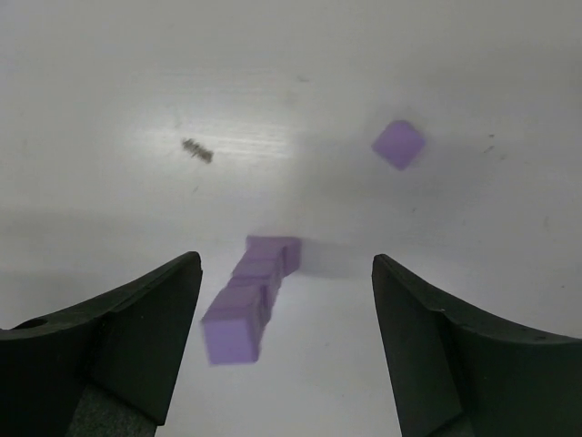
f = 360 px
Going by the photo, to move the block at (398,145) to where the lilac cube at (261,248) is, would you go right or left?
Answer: Left.
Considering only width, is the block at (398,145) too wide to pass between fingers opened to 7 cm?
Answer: No.
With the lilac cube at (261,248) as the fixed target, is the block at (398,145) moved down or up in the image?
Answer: Down.
